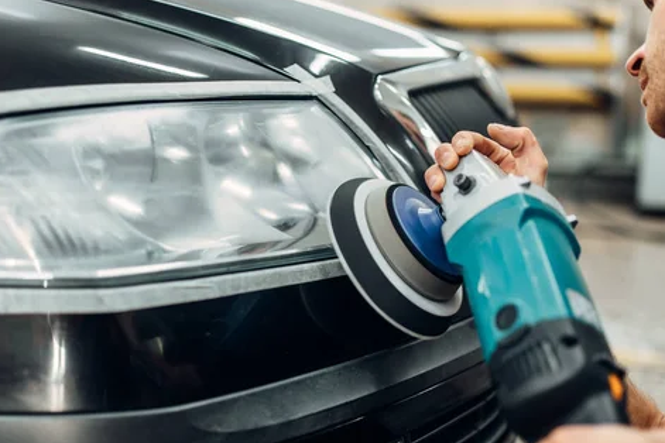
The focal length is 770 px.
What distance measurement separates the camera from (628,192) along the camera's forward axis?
5.13 metres

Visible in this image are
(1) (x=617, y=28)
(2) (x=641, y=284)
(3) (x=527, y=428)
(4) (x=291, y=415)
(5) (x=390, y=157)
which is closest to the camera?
(3) (x=527, y=428)

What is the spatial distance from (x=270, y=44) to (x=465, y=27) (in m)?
4.40

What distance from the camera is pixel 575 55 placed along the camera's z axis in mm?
4919

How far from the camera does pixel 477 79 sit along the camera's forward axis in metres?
1.41

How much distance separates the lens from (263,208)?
936 millimetres

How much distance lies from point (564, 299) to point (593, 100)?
459cm

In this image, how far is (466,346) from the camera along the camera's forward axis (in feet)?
3.61

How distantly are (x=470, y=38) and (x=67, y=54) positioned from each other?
4690 millimetres

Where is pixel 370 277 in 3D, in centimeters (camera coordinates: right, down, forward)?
(4, 6, 89)

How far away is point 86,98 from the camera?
2.79 ft

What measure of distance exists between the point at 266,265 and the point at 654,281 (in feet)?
9.16

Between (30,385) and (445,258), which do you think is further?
(445,258)

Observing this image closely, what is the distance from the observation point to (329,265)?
920 mm

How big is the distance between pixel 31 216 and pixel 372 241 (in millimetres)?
373

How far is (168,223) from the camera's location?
33.7 inches

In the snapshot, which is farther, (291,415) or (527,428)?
(291,415)

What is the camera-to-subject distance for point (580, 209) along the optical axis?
478 centimetres

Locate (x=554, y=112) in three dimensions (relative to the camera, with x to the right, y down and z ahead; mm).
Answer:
(1513, -747, 5256)

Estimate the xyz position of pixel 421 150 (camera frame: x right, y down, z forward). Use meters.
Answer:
(0.13, -0.10, 1.11)

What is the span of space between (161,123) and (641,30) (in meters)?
4.95

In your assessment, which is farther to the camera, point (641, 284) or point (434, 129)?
point (641, 284)

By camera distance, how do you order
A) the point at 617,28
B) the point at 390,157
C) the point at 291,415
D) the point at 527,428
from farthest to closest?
the point at 617,28, the point at 390,157, the point at 291,415, the point at 527,428
